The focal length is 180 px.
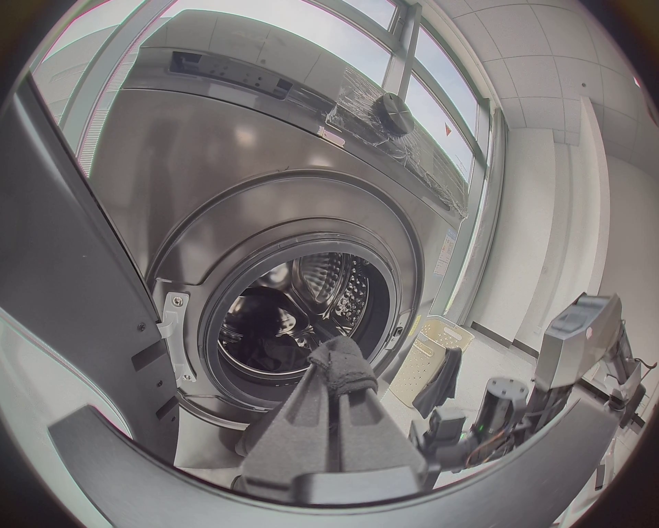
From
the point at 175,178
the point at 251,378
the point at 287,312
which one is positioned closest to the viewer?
the point at 175,178

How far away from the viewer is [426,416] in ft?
1.601

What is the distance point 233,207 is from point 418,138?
27.0 cm

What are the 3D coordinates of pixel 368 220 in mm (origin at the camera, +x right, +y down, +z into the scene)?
(51, -58, 228)

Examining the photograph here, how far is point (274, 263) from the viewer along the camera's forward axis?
0.597 feet

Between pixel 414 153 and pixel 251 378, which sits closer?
pixel 414 153

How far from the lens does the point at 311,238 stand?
0.638ft

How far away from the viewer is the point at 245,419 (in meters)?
0.234

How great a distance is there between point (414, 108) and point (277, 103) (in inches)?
55.94

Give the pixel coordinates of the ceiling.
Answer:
(550, 40)

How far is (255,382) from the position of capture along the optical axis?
0.280 m

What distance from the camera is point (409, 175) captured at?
0.727 ft

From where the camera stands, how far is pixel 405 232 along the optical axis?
10.39 inches

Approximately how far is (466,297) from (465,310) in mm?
177

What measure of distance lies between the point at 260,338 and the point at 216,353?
0.961 feet

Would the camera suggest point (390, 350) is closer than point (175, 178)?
No

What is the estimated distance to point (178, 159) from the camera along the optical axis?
0.106m

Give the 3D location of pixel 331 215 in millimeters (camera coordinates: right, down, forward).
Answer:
(3, -56, 202)
